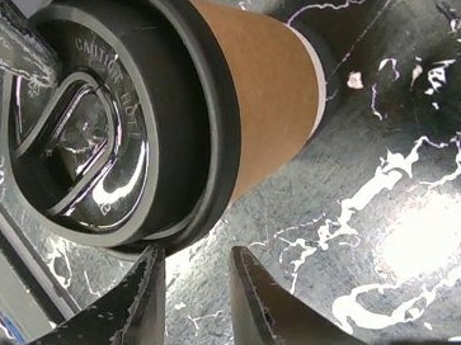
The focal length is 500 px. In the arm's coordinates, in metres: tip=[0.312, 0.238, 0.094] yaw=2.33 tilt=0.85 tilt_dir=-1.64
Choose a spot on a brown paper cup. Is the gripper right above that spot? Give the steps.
Brown paper cup: pixel (277, 70)
Spot straight below the gripper: (322, 190)
Gap right in the image ~ 0.002 m
Gap up in the image ~ 0.053 m
Image right, in the arm's axes = (cos(yaw), sin(yaw)) = (cos(2.33), sin(2.33)) = (-0.688, 0.725)
Image up, in the arm's axes = (-sin(yaw), cos(yaw)) = (-0.725, -0.688)
Move = gap right * image right + gap up * image up = 0.002 * (-0.688, 0.725) + 0.053 * (-0.725, -0.688) = (-0.040, -0.035) m
Target = tip + move = (0.312, 0.238) + (-0.040, -0.035) = (0.272, 0.203) m
Distance to move = sqrt((-0.040)**2 + (-0.035)**2) = 0.053 m
Lined up (within 0.02 m)? 0.053 >= 0.02, so no
